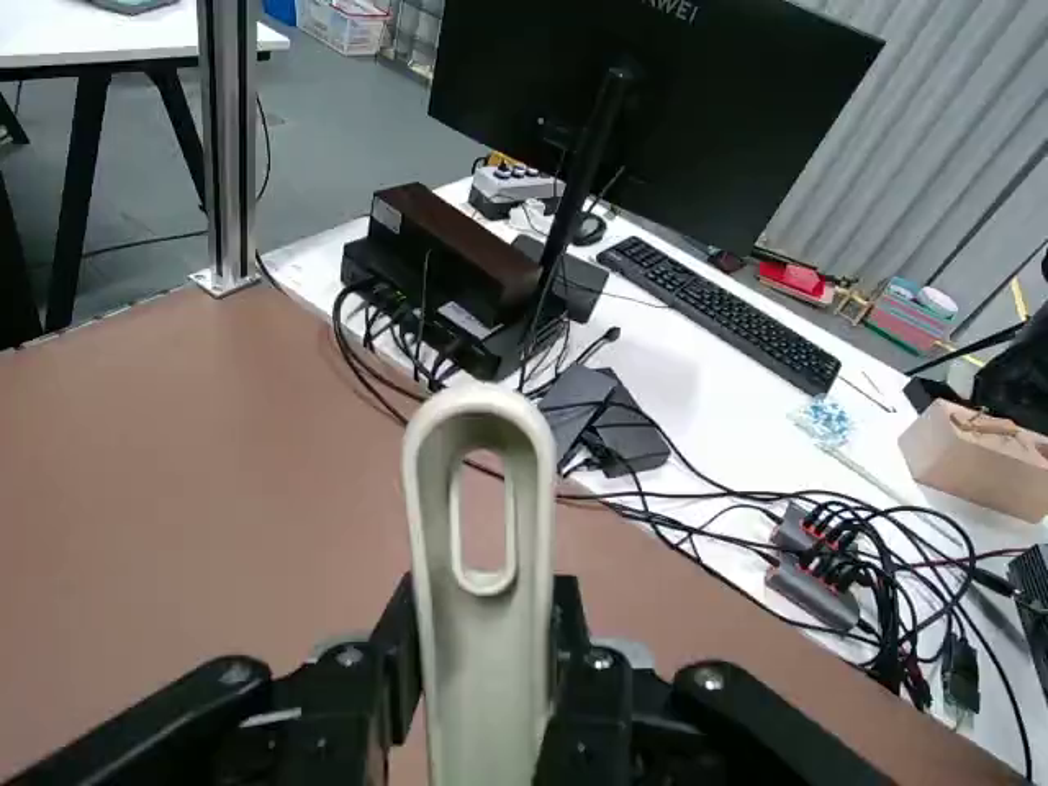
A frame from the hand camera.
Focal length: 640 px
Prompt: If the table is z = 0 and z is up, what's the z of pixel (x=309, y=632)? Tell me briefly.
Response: It's 0.00 m up.

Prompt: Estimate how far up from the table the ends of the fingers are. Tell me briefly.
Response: The drop is 0.37 m.

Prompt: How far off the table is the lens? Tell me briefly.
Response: The camera is at 0.51 m.

